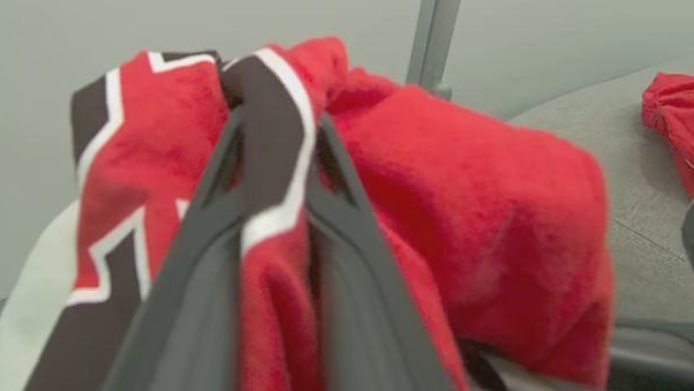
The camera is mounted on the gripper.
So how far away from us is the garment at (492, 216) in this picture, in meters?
0.10

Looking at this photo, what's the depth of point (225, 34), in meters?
0.60

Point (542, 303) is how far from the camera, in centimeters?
11

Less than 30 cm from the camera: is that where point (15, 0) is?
No

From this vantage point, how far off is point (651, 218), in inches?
19

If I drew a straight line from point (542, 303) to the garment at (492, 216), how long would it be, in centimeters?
2

